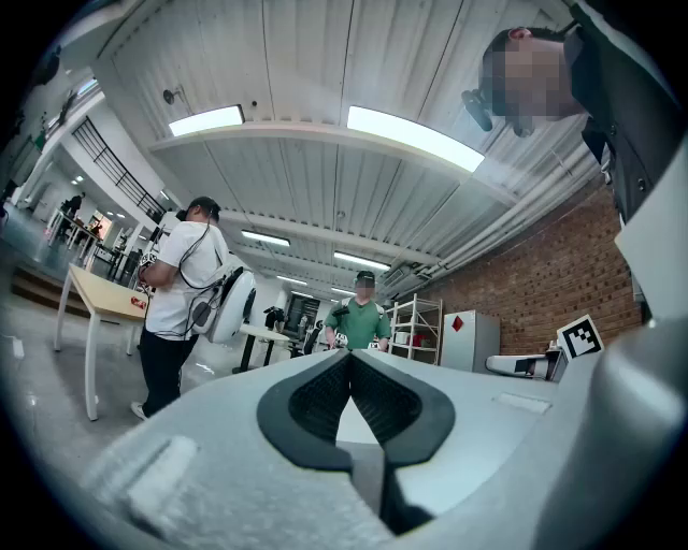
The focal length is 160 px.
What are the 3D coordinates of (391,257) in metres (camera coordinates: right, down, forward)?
(1.004, -0.251, 3.483)

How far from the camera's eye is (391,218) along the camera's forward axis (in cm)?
244.5

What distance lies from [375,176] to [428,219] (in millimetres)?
1076

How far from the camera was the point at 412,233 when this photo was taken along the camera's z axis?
105.18 inches

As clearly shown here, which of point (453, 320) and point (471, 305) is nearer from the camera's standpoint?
point (453, 320)

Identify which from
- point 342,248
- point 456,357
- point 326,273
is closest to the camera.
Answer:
point 456,357

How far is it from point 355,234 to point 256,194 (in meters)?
1.948

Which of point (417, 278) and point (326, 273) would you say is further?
point (326, 273)

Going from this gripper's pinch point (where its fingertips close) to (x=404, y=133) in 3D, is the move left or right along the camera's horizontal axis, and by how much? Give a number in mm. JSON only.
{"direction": "right", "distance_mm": 437}

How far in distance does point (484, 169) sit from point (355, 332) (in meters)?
2.041

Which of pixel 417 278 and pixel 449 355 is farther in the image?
pixel 417 278

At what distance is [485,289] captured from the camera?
79.33 inches

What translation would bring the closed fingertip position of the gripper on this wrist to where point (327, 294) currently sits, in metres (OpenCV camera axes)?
(-0.592, 0.756, 4.778)

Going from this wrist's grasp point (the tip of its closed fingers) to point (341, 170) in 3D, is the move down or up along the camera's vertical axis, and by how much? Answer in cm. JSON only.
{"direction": "up", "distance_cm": 127.8}

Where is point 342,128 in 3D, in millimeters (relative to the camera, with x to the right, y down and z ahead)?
(-38, -1349, 1261)

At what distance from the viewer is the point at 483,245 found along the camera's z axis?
1.927 m

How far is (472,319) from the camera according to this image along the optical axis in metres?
1.537

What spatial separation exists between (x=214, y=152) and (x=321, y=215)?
1988mm

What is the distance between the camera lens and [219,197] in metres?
2.586

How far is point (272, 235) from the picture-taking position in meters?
3.112

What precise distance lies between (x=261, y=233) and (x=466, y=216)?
370.7 centimetres

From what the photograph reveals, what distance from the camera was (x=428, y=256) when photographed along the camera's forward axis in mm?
3071

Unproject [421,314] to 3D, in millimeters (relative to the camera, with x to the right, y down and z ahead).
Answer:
(1615, 979, 3200)

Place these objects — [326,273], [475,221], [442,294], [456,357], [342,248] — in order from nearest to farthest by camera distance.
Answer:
[456,357] → [475,221] → [442,294] → [342,248] → [326,273]

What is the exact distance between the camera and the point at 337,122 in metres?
1.267

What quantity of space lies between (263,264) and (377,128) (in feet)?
15.099

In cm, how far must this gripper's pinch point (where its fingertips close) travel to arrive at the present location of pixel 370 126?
145.1
